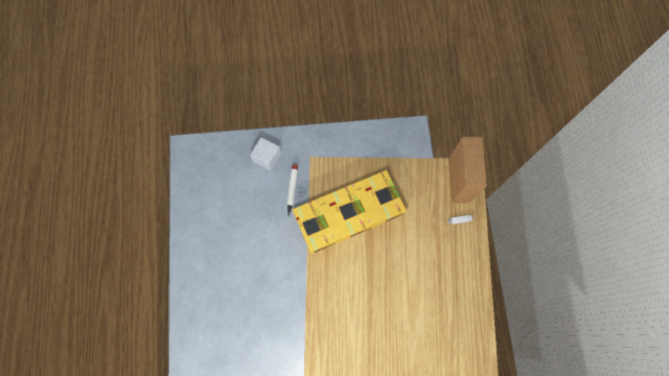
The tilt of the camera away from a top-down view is 17 deg.
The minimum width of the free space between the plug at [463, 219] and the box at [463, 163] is 2.4 cm.
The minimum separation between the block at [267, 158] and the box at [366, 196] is 9.3 cm.
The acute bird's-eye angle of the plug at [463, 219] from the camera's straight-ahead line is 81 deg.
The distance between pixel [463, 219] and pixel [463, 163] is 12.5 cm.
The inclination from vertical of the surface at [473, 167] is 90 deg.
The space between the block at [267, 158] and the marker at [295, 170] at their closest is 3.0 cm.
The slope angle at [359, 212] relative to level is 0 deg.
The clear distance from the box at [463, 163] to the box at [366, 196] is 9.0 cm.
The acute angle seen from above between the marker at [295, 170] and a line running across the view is 84 deg.
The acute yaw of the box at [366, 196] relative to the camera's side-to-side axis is 23 deg.
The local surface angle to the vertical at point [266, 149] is 90 deg.
